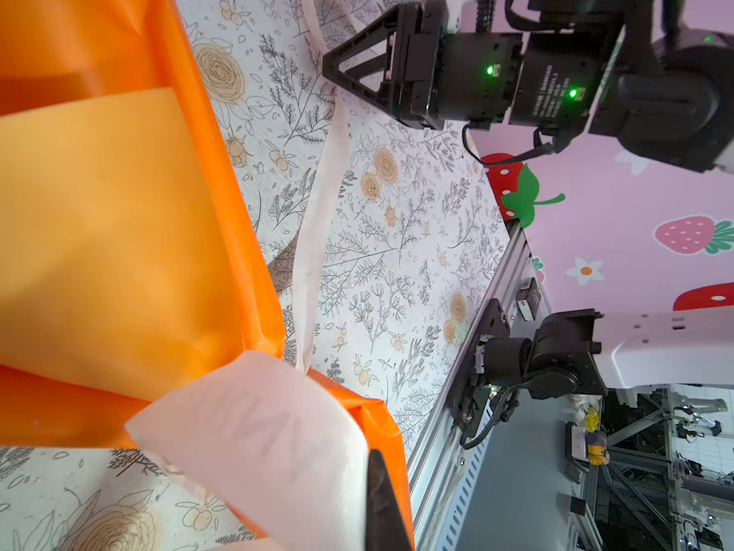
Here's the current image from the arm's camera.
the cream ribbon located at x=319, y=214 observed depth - 280 mm
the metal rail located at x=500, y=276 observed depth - 533 mm
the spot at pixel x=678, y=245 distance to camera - 512 mm
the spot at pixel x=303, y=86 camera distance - 289 mm
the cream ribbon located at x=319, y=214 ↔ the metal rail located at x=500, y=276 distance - 377 mm
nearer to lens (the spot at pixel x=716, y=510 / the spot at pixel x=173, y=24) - The spot at pixel x=173, y=24
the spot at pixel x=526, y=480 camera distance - 501 mm
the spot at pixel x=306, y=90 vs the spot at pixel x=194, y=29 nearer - The spot at pixel x=194, y=29
